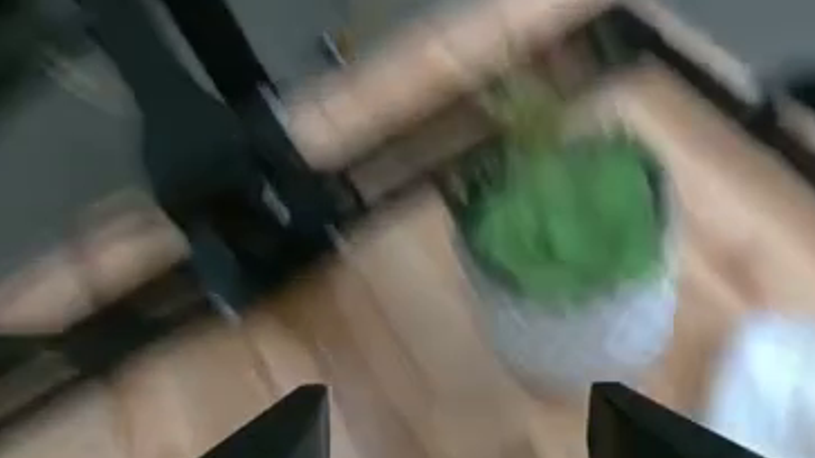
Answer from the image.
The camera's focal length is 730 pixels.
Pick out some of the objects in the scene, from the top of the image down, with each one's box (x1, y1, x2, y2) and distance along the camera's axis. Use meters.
- green potted plant: [451, 81, 676, 388]; 0.381 m
- green object: [467, 130, 662, 305]; 0.384 m

